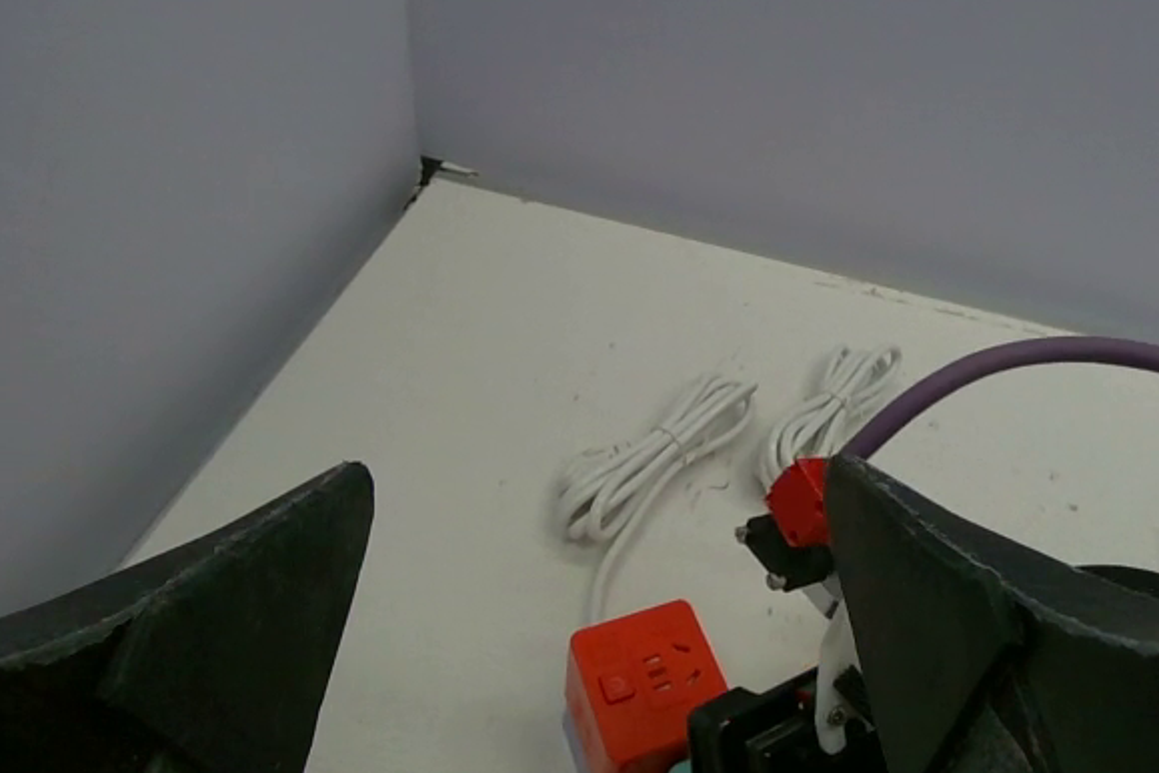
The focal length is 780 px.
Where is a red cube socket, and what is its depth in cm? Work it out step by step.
Position in the image: (641, 667)
Endpoints: (575, 725), (722, 677)
Apparent size = √((722 − 575)² + (725 − 677)²) = 155 px
Actual size ≈ 6.8 cm
Distance from the camera = focal length × actual size / apparent size = 780 × 6.8 / 155 = 34.2 cm
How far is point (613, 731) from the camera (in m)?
0.315
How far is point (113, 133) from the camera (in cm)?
39.6
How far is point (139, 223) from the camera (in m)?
0.431
